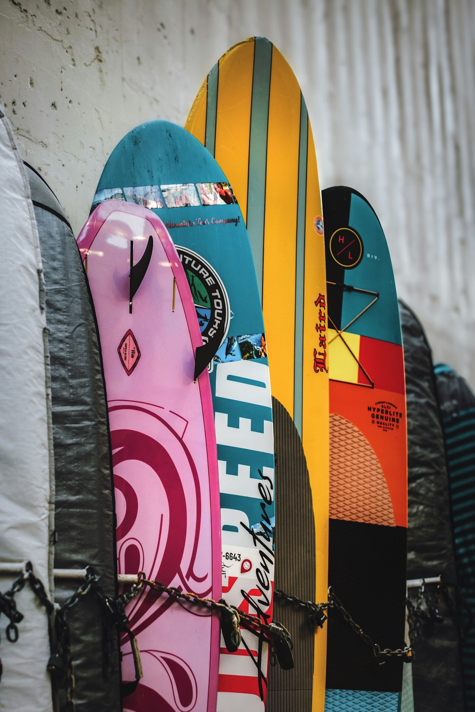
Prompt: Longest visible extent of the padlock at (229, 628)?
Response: 12.0 centimetres

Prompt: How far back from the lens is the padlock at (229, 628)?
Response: 217.2 centimetres

